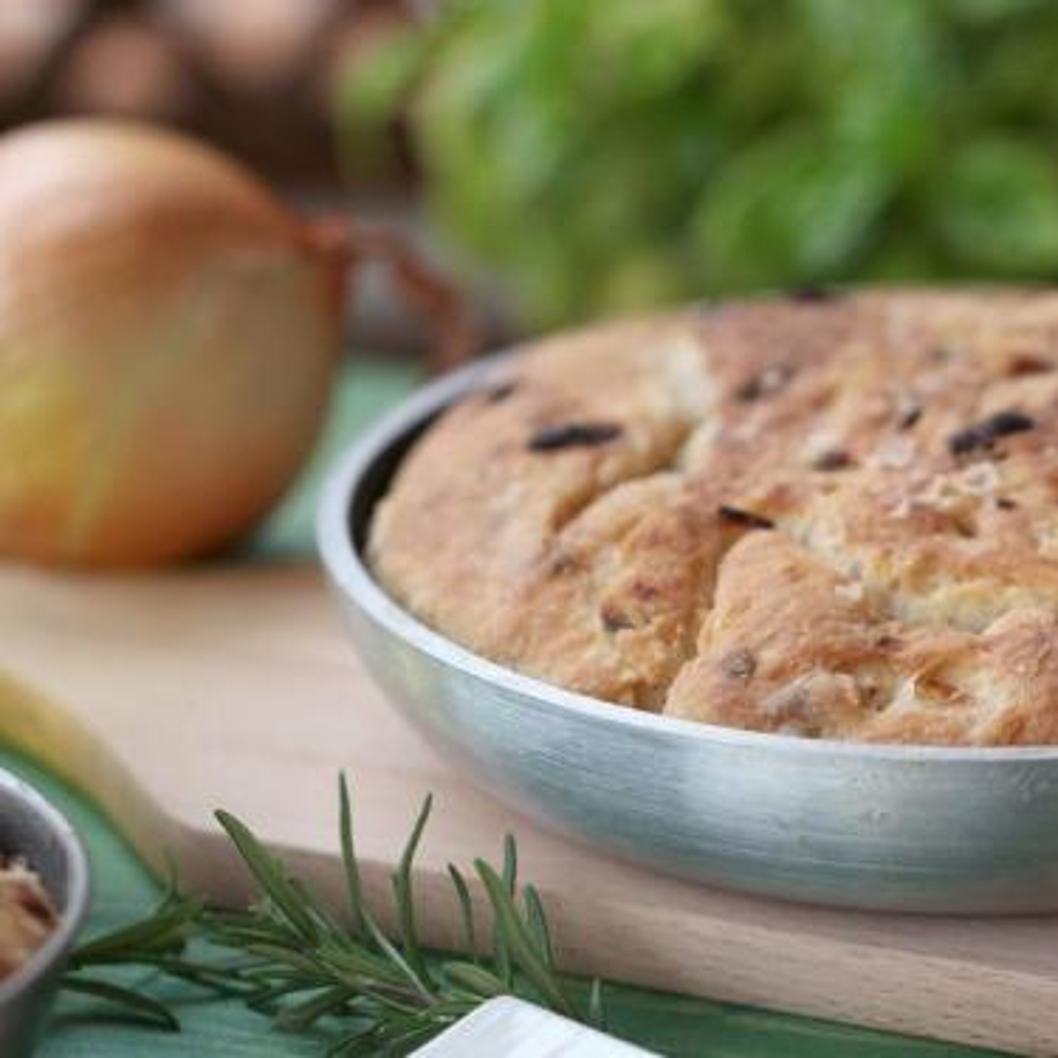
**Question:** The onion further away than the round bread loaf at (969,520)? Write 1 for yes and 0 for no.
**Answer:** 1

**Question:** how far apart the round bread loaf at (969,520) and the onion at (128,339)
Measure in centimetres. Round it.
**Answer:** 21 cm

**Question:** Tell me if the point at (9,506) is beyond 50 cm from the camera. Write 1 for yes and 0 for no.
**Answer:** 1

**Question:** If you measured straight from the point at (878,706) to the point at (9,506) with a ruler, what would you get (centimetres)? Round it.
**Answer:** 24 cm

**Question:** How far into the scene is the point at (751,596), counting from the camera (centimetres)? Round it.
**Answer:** 64 cm

